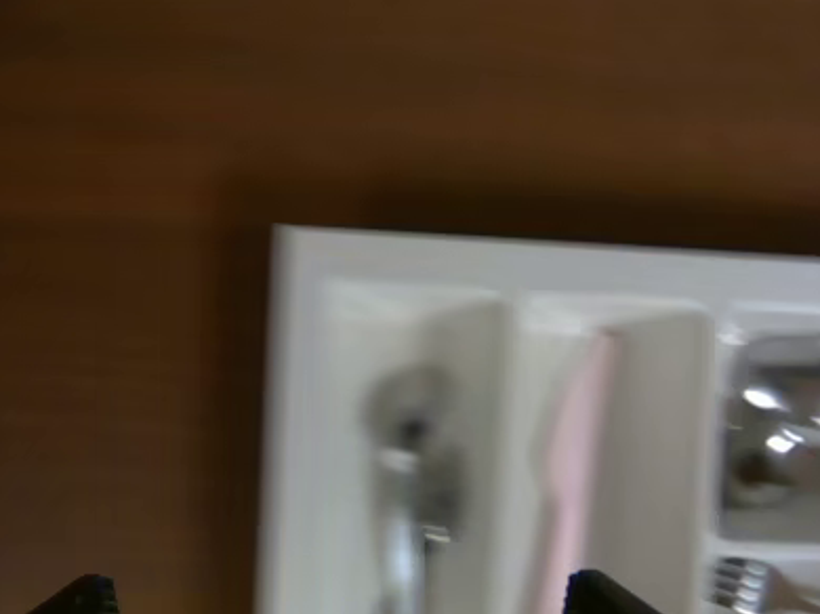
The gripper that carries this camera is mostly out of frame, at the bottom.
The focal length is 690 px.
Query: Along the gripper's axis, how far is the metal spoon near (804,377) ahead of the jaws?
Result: That'd be 8.4 inches.
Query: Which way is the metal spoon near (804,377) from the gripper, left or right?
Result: The metal spoon near (804,377)? right.
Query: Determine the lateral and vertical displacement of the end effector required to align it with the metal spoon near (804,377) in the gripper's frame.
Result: Shift 8.5 inches to the right and 2.8 inches down.
